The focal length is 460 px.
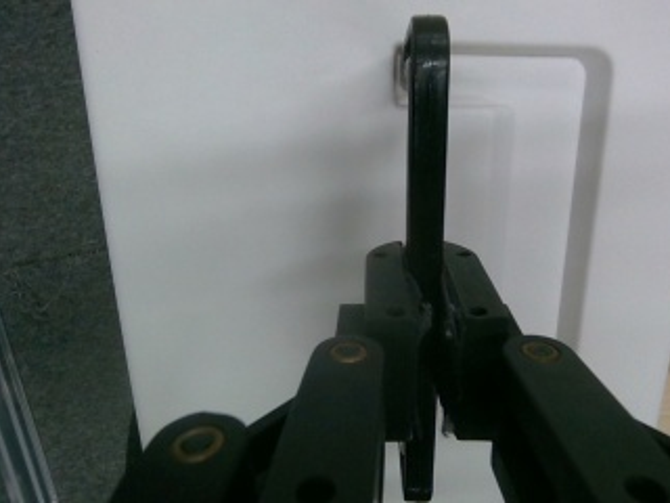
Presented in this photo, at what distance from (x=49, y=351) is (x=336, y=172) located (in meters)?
1.022

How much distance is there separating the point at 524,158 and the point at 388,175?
0.055 meters

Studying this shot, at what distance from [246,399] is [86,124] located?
2.732 ft

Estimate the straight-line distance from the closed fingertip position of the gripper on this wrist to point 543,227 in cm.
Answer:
9.8

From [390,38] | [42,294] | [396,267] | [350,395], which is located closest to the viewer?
[350,395]

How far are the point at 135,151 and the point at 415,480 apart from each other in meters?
0.147

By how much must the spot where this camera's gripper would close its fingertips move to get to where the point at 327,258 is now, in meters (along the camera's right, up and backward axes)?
(-0.022, 0.005, -0.072)

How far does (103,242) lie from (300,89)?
868mm

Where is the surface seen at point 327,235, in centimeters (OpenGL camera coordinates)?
(-0.2, 0.6, -18.1)

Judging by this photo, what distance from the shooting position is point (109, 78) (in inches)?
6.59

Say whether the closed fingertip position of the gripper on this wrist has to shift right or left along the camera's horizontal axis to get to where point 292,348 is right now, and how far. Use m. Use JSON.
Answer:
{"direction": "left", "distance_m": 0.037}

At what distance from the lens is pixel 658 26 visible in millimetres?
161

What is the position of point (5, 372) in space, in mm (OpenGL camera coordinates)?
(-666, -245, -980)

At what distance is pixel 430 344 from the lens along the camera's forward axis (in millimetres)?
90

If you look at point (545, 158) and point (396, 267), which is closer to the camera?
point (396, 267)

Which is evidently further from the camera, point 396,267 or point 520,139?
point 520,139

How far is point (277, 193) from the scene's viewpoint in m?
0.177

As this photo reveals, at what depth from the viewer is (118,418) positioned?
3.363ft

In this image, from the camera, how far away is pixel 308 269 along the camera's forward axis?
18.5 centimetres

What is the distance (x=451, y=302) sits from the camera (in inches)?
3.35

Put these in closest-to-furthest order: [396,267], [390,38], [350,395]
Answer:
[350,395] < [396,267] < [390,38]

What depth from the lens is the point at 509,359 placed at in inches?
2.76

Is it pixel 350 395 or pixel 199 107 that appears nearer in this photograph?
pixel 350 395

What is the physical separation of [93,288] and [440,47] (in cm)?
100.2

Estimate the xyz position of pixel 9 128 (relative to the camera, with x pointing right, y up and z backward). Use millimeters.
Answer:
(-583, 220, -868)

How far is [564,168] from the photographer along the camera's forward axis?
0.574ft

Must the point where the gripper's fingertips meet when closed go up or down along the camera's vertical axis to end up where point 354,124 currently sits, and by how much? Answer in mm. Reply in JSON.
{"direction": "up", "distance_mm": 55}
